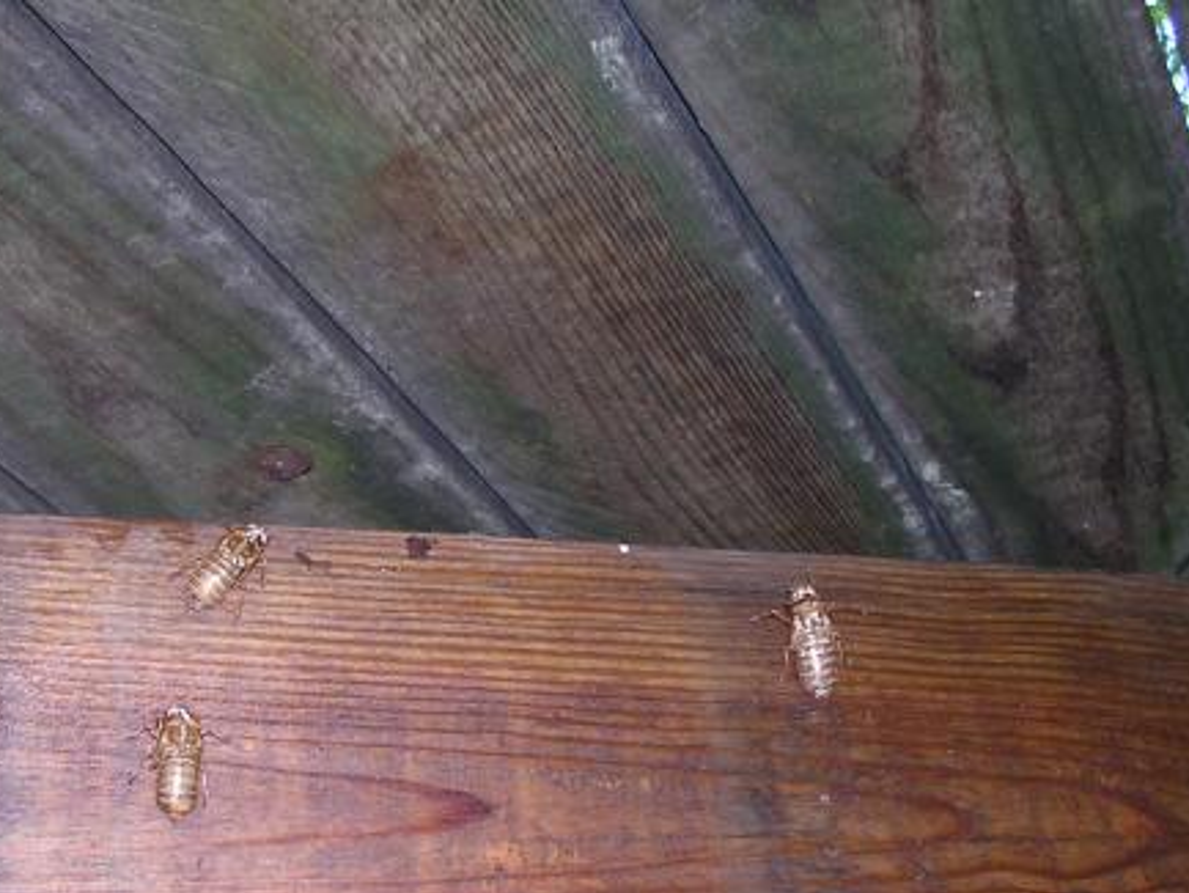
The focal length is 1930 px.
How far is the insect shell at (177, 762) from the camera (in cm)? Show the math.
Endpoints: (177, 705), (177, 819)
Physical span ≈ 2.5 cm
Span in pixels = 819 - 705 = 114 px
Depth = focal length × physical span / span in pixels = 1930 × 2.5 / 114 = 42.3 cm
